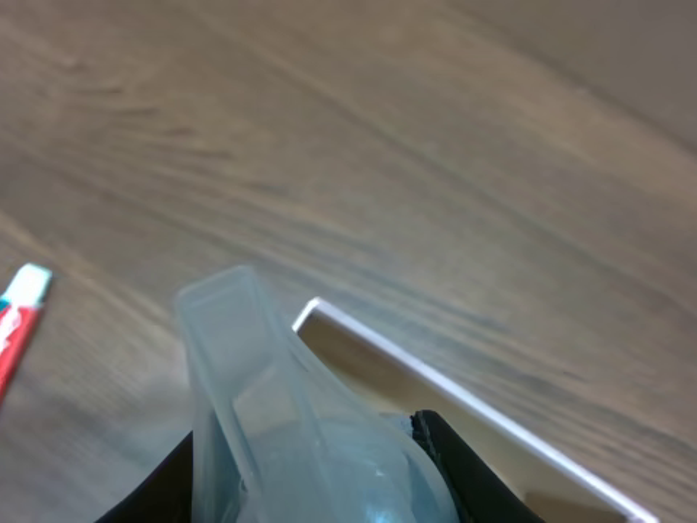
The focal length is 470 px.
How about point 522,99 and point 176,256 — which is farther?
point 522,99

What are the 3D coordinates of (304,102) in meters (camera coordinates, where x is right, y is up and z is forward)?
(-0.036, 0.127, 0.375)

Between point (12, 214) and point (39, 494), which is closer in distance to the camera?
point (39, 494)

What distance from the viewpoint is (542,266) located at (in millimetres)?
369

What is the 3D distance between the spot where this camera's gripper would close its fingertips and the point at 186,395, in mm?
220

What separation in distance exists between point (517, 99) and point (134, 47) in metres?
0.32

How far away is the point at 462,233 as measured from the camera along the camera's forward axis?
0.36 meters

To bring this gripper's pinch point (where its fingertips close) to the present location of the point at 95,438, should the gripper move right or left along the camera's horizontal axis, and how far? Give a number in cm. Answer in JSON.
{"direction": "left", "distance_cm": 14.4}

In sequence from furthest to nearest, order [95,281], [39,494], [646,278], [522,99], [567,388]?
[522,99] > [646,278] > [567,388] > [95,281] > [39,494]

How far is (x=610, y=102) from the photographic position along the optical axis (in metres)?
0.44

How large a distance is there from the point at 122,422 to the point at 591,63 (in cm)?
46.5

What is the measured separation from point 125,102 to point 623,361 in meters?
0.42

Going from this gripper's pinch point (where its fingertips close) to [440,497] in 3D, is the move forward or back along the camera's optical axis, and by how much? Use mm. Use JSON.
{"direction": "back", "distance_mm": 25}

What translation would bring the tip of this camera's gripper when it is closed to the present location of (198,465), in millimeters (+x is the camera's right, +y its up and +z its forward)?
(-18, 4, -26)

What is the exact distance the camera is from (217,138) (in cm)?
34.9

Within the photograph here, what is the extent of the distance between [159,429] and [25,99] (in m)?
0.25

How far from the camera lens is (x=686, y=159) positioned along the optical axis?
439mm

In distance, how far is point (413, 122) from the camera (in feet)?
1.28

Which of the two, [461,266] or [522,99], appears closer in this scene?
[461,266]

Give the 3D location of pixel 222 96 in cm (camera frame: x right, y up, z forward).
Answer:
(-9.8, 12.8, 36.2)

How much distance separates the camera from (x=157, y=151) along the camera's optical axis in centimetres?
33.6

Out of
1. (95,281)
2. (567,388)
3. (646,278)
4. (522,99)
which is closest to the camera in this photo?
(95,281)

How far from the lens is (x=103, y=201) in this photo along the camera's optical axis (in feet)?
1.03

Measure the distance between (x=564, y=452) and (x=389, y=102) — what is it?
0.29 m

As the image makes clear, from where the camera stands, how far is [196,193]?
1.088ft

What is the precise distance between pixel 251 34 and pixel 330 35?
0.07 metres

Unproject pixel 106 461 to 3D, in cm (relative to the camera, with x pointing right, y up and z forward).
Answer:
(-14.0, -11.6, 26.7)
